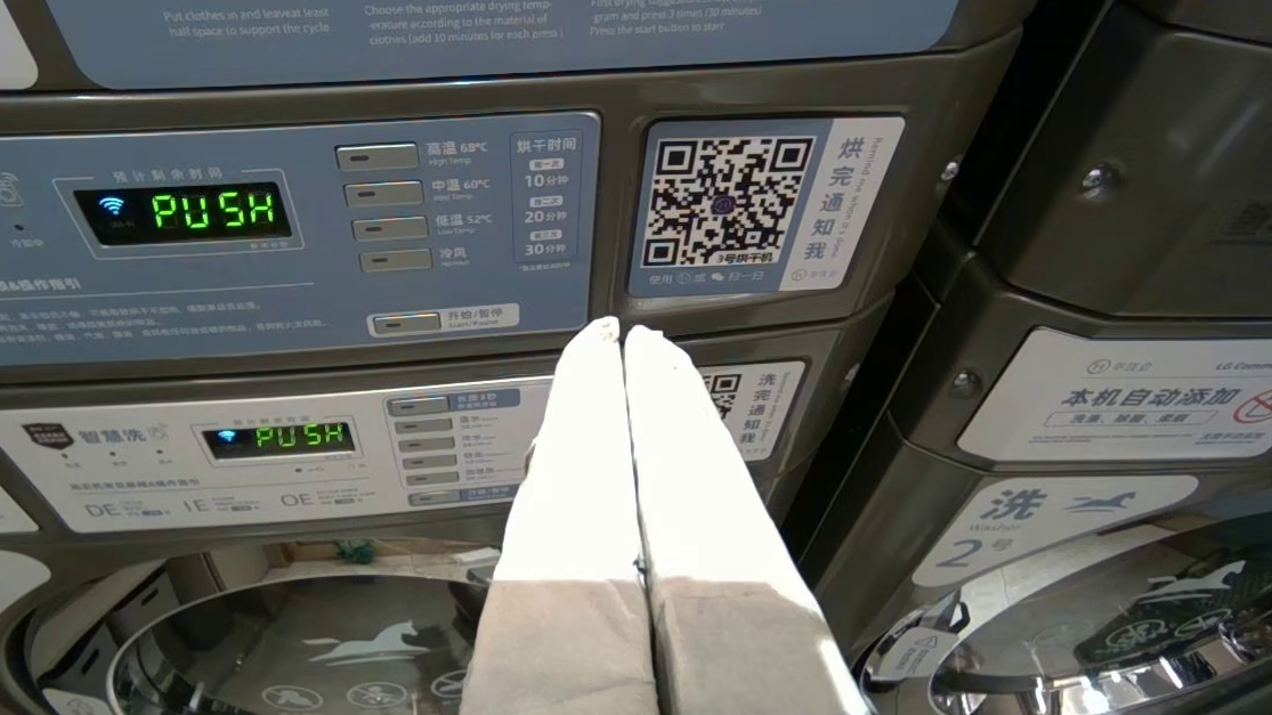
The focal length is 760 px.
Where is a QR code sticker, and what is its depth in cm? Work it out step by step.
Pixel: (727, 178)
Edges: (650, 201), (797, 201)
Apparent size = 797 - 650 = 147 px
Actual size ≈ 6.2 cm
Depth = focal length · actual size / apparent size = 760 · 6.2 / 147 = 32.1 cm
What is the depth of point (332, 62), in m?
0.235
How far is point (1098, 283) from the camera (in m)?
0.366
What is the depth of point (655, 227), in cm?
30.8
